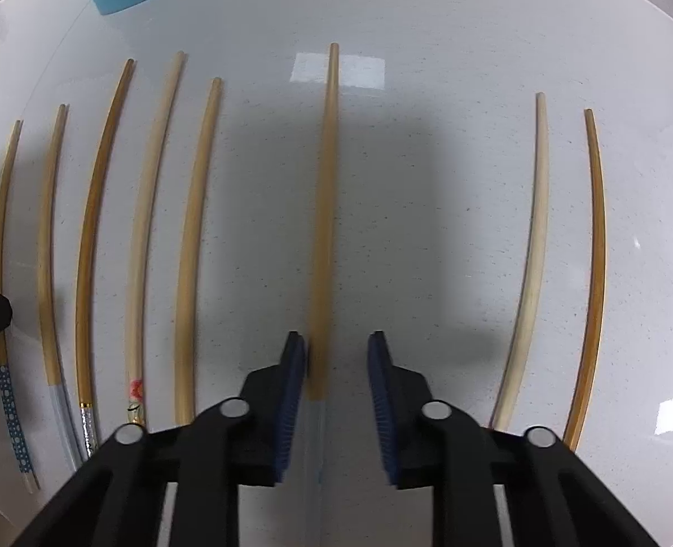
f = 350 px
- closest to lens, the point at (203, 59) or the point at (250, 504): The point at (250, 504)
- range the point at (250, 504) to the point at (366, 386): 2.8 inches
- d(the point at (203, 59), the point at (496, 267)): 6.9 inches
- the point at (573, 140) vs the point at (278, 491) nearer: The point at (278, 491)
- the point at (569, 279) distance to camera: 5.2 inches
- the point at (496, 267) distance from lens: 5.2 inches
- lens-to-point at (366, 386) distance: 5.0 inches
